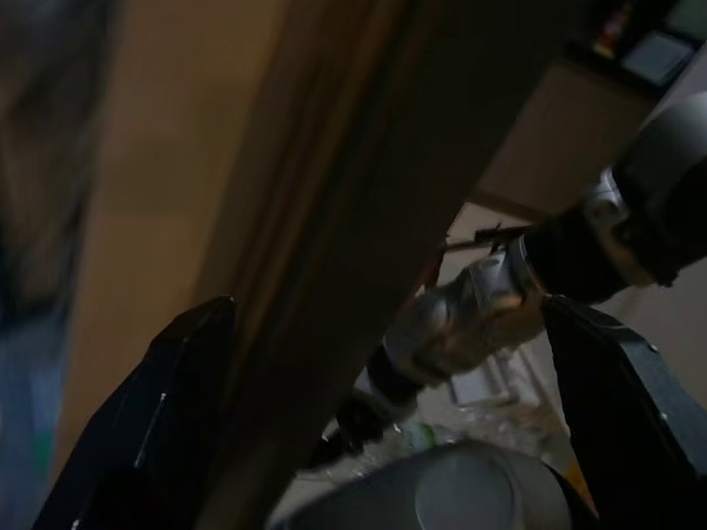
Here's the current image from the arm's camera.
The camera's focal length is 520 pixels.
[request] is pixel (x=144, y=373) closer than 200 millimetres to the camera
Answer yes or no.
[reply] Yes
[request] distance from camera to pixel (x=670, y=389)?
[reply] 75 millimetres
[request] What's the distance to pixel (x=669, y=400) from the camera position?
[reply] 73 millimetres
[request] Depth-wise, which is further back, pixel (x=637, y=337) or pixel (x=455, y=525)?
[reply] Pixel (x=455, y=525)
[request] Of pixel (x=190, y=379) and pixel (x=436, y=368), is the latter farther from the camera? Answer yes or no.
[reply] Yes
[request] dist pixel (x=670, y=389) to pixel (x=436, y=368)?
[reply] 280 millimetres
